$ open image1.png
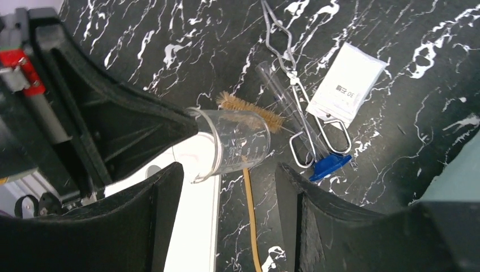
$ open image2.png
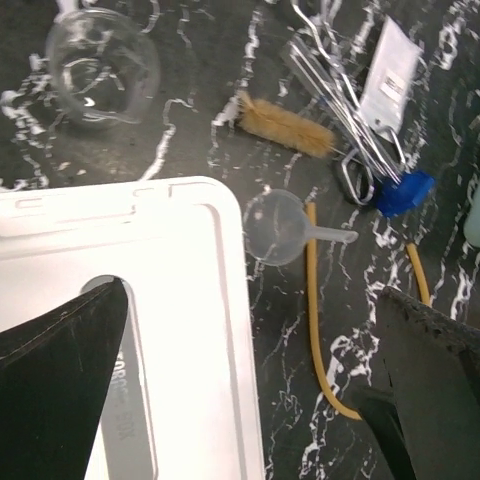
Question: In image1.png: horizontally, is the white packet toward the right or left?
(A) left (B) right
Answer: (B) right

